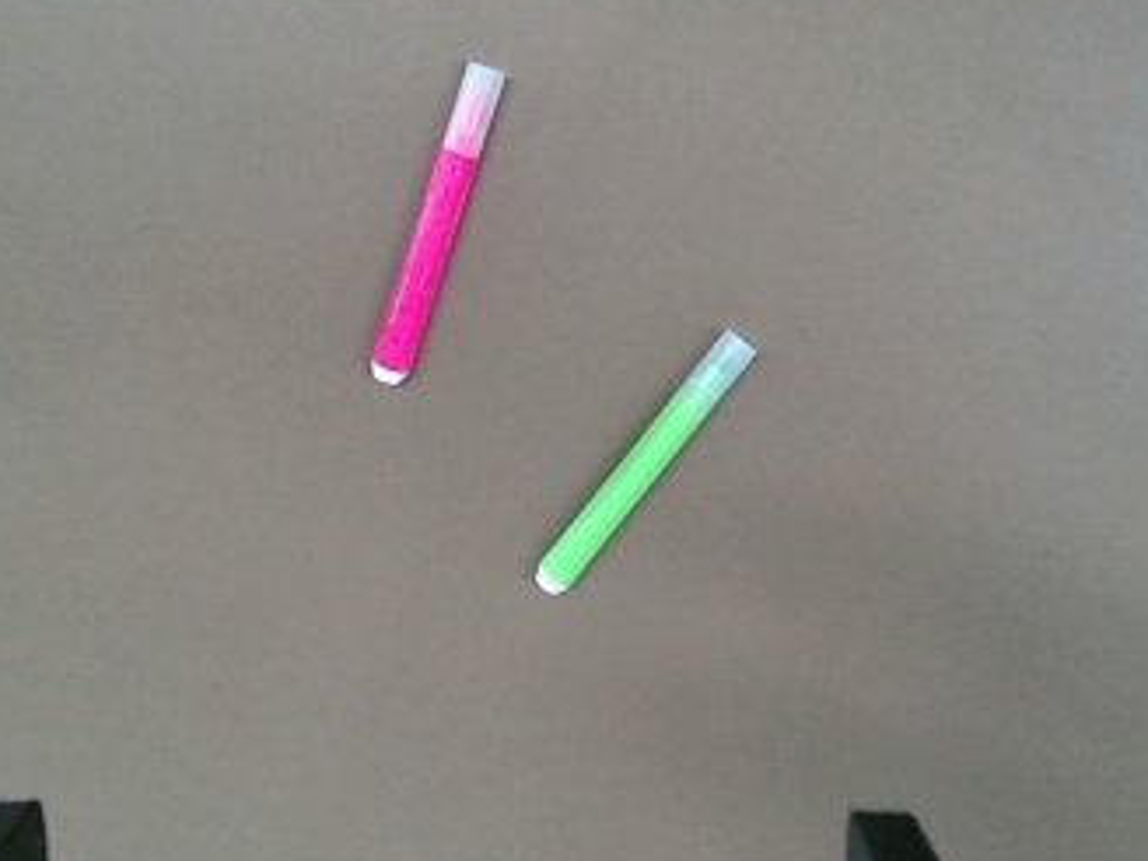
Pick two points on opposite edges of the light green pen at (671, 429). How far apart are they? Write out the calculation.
Physical size ≈ 13.2 cm
Endpoints: (545, 588), (743, 339)
Apparent size = sqrt((743 - 545)^2 + (588 - 339)^2) = 318 px
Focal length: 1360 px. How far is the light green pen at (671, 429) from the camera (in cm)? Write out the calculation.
Distance = focal length * physical size / apparent size = 1360 * 13.2 / 318 = 56.5 cm
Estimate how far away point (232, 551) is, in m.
0.58
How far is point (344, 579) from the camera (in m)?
0.58
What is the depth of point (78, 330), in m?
0.56
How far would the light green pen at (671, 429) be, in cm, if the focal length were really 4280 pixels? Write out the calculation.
Distance = focal length * physical size / apparent size = 4280 * 13.2 / 318 = 177.7 cm
